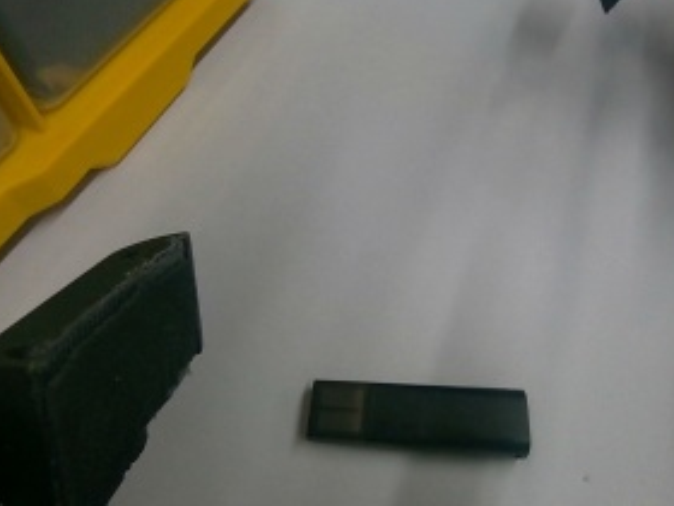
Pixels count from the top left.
Question: Looking at this picture, how long is the black stick at 417,418?
A: 4 cm
B: 6 cm
C: 9 cm
Answer: B

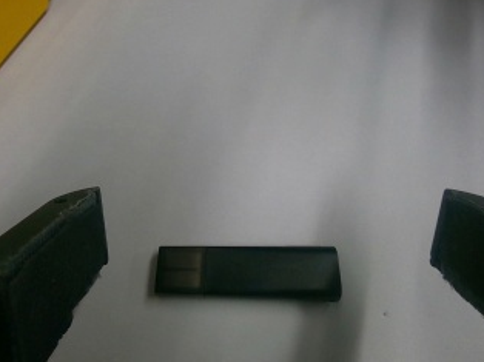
Question: Looking at this picture, how long is the flat black stick at 247,273?
A: 6 cm
B: 3 cm
Answer: A

